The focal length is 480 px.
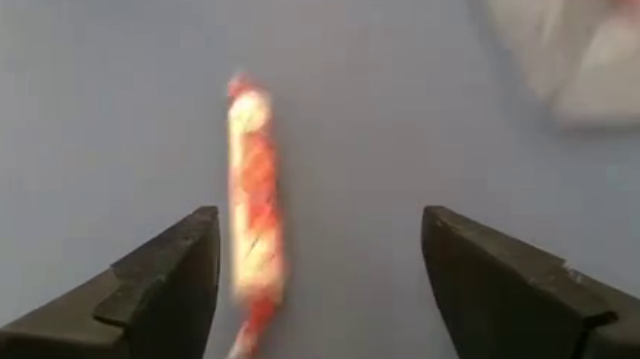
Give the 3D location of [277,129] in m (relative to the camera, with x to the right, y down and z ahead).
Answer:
(-0.012, -0.014, 0.135)

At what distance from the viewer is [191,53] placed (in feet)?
0.516

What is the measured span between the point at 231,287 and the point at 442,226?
48mm

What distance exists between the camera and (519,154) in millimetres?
121

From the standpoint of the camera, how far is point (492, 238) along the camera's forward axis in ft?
0.293

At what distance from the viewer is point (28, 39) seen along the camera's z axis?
0.175m

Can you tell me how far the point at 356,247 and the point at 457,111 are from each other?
4.7 cm

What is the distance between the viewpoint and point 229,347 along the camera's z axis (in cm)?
10.3

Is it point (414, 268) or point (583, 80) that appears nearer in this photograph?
point (414, 268)

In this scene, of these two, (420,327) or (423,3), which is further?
(423,3)

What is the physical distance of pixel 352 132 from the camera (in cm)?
13.1

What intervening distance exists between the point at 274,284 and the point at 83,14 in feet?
0.462

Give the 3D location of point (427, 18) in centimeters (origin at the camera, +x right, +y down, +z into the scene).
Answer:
(3.4, -5.1, 15.2)

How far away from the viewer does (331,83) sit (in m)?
0.142

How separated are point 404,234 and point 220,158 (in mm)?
54

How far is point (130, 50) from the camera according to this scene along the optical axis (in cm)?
16.3

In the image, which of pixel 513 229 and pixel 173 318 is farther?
pixel 513 229

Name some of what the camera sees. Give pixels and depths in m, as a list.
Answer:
- single pink-white candy stick [253, 194]: 0.119 m
